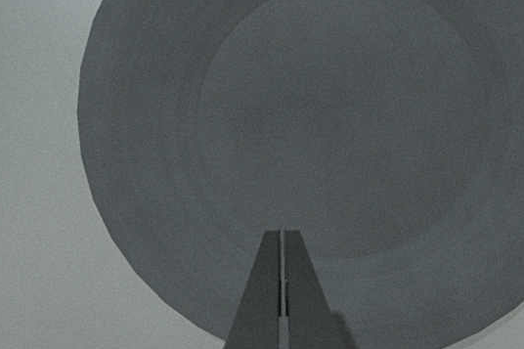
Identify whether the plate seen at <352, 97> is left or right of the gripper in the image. right
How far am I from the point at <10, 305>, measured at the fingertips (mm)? 174
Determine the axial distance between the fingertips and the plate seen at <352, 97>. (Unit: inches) 3.0
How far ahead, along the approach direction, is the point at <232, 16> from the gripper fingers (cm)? 7.7
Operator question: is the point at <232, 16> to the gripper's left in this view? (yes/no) Yes.
